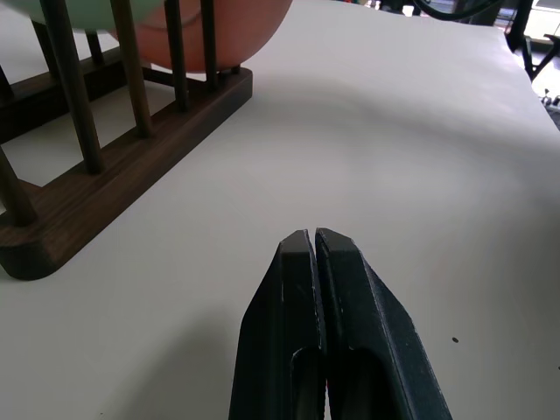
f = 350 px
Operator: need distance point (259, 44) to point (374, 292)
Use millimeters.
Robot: Around 224 mm.
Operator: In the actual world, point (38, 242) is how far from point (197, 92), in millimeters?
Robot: Around 146 mm.
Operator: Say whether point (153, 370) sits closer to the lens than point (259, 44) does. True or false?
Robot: True.
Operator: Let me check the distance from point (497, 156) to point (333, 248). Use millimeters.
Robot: Around 238 mm.
